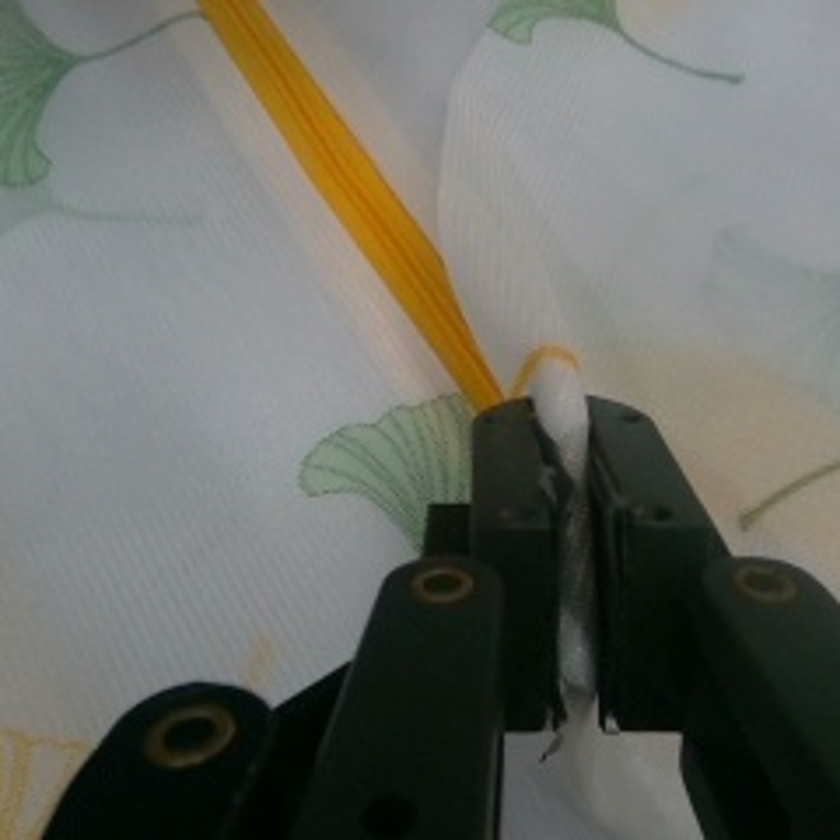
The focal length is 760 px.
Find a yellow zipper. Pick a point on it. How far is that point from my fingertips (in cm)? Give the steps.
Where the fingertips would meet: pixel (552, 463), depth ~ 11.2 cm
Yellow zipper: pixel (341, 169), depth ~ 14.7 cm
Forward = object depth - fingertip depth = 14.7 - 11.2 = 3.5 cm
Right of the fingertips ~ -3.8 cm
Down from the fingertips ~ -5.5 cm
Distance = sqrt(forward**2 + right**2 + down**2) = sqrt(3.5**2 + (-3.8)**2 + (-5.5)**2) = 7.5 cm
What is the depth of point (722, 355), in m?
0.131
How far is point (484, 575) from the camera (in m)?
0.073
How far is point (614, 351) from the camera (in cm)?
13.2
